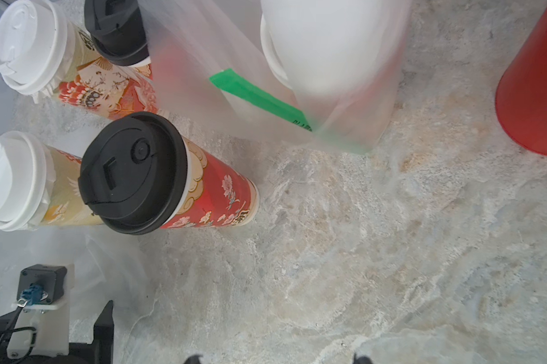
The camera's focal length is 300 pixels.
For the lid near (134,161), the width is 3 in.
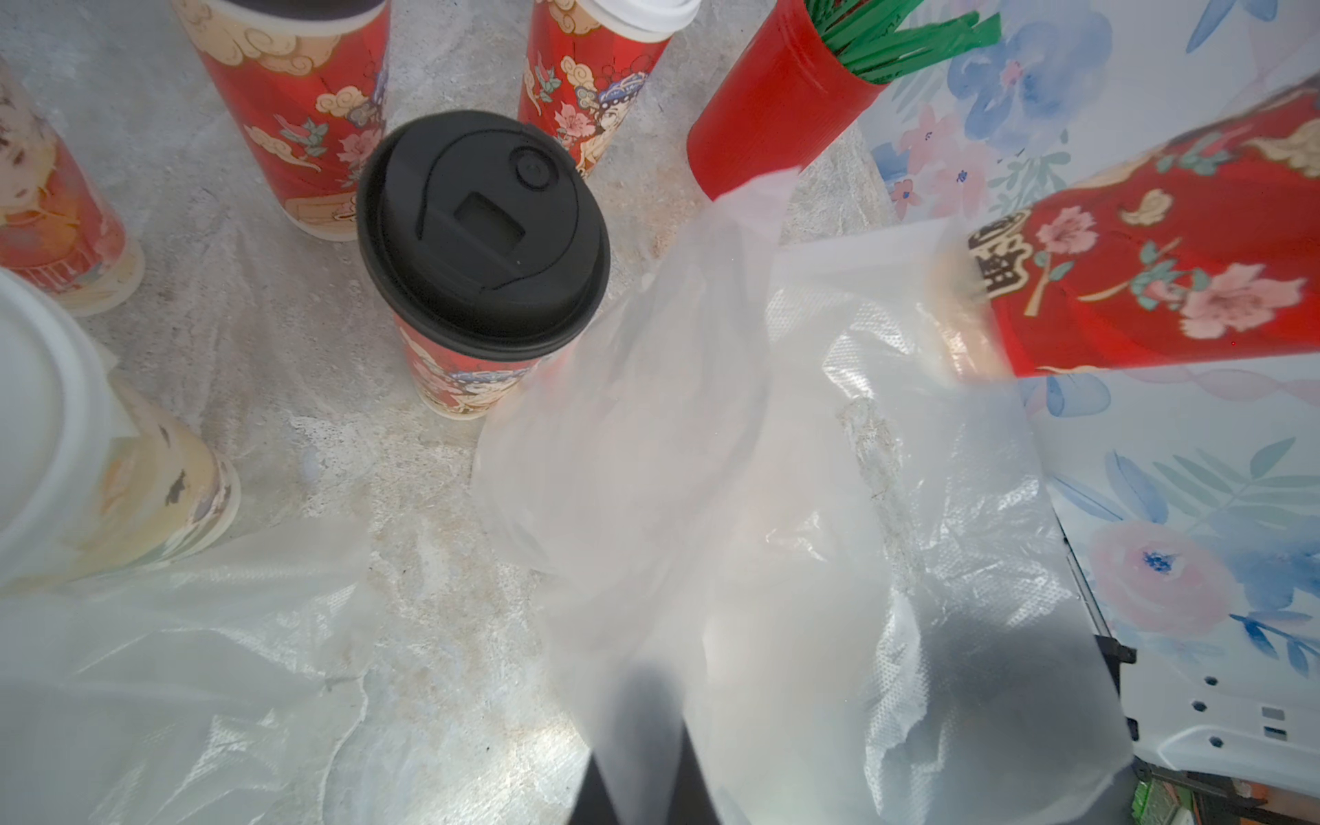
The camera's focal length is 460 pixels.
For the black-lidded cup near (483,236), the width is 3 in.
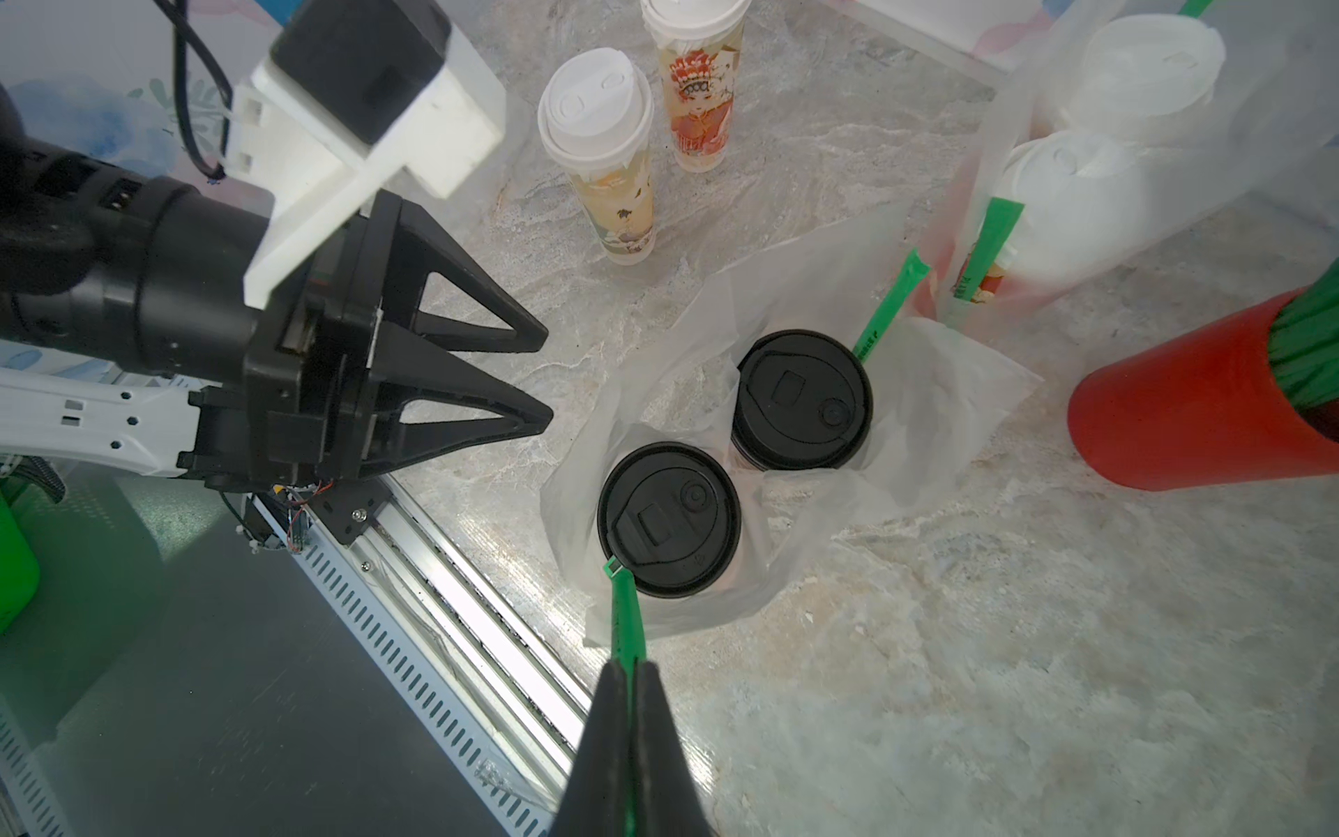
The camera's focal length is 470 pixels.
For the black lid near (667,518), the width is 3 in.
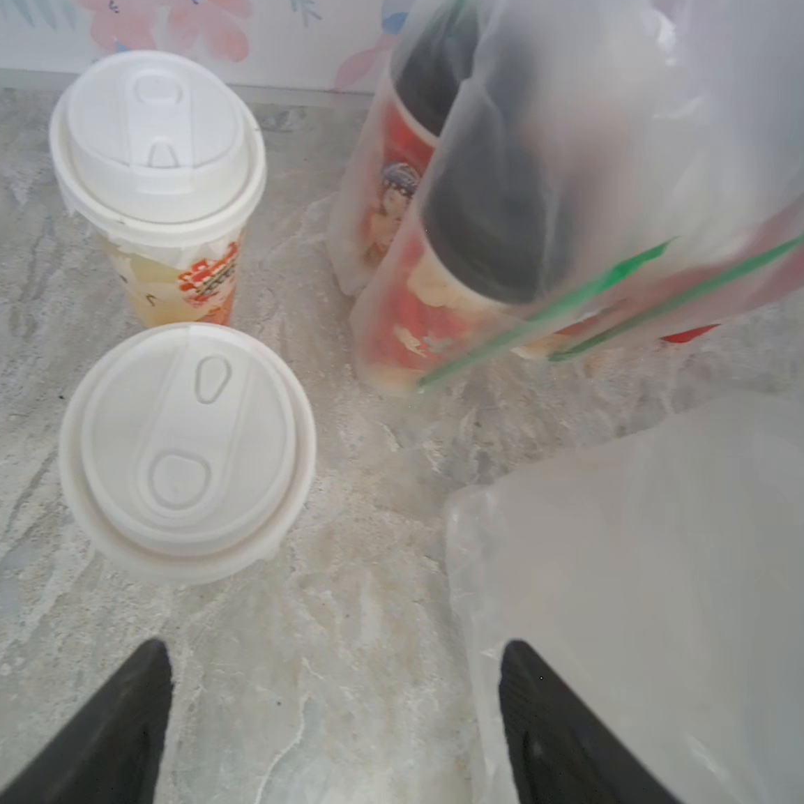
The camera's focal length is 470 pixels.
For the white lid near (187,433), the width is 3 in.
